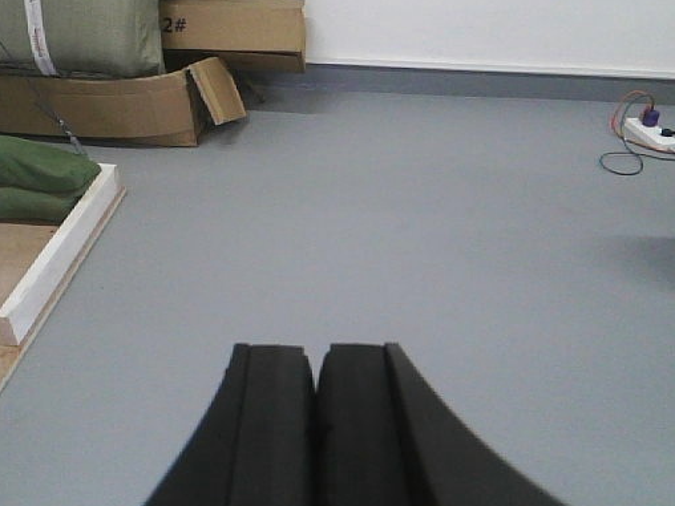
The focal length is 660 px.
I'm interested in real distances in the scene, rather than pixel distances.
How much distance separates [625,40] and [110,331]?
2067mm

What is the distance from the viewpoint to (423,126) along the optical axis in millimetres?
2348

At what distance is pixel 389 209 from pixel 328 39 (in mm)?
935

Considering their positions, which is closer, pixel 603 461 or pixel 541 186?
pixel 603 461

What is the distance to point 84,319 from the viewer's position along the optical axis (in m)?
1.457

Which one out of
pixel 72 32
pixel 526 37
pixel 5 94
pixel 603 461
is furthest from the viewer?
pixel 526 37

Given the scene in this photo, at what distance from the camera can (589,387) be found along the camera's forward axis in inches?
53.53

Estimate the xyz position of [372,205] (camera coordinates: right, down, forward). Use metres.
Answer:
(0.101, -0.139, 1.900)

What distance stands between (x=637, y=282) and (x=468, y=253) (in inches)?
15.94

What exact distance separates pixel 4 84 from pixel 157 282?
0.957 meters

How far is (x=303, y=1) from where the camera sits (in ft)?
7.515

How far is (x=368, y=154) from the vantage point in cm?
215.4

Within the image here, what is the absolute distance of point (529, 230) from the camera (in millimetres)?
1821

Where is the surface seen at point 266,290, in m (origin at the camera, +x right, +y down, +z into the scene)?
(-0.169, 0.088, 1.564)

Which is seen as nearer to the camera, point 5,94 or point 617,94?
point 5,94

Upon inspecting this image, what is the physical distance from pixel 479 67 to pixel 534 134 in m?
0.382

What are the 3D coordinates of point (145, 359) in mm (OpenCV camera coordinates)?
(-397, 219, 1365)

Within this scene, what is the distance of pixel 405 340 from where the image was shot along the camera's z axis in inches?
56.05

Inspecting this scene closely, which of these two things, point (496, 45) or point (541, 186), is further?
point (496, 45)

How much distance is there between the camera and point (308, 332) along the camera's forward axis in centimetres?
145.2

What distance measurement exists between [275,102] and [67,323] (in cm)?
132.0

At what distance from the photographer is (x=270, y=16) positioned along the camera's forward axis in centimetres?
218.4

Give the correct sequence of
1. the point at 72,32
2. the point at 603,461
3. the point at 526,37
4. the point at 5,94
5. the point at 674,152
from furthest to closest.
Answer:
the point at 526,37, the point at 674,152, the point at 5,94, the point at 72,32, the point at 603,461
